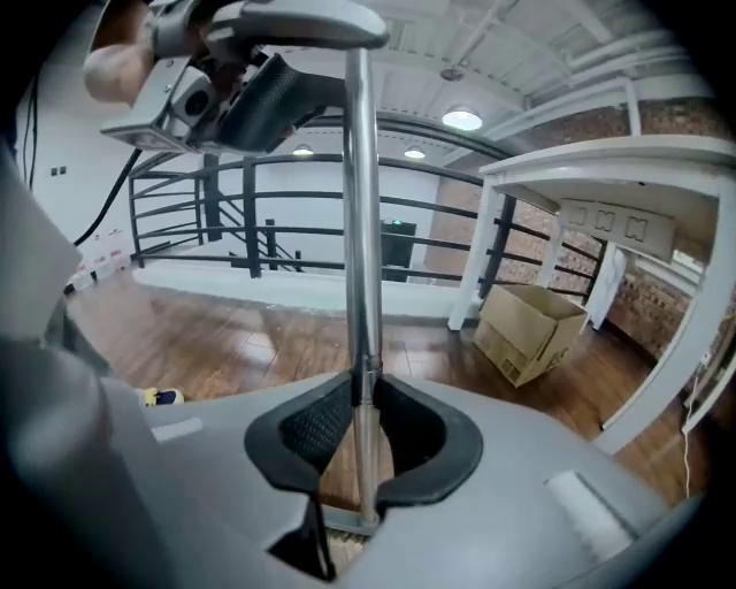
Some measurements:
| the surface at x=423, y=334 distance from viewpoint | 0.720 metres. |
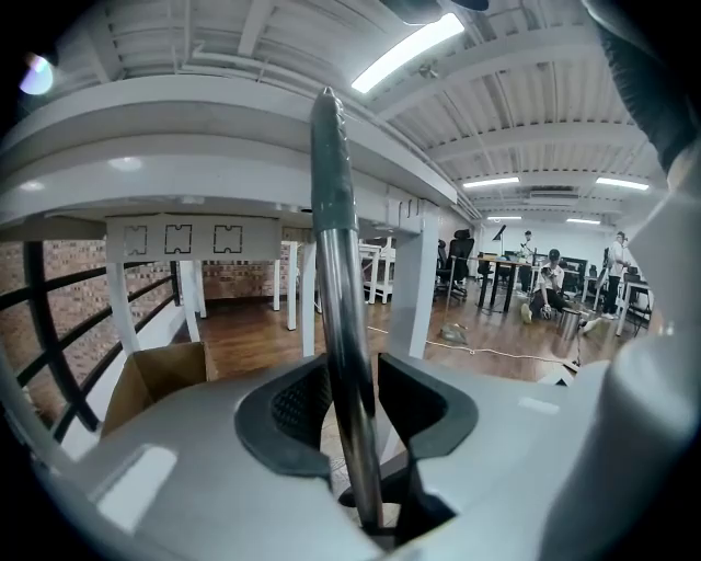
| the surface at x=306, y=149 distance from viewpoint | 0.111 metres. |
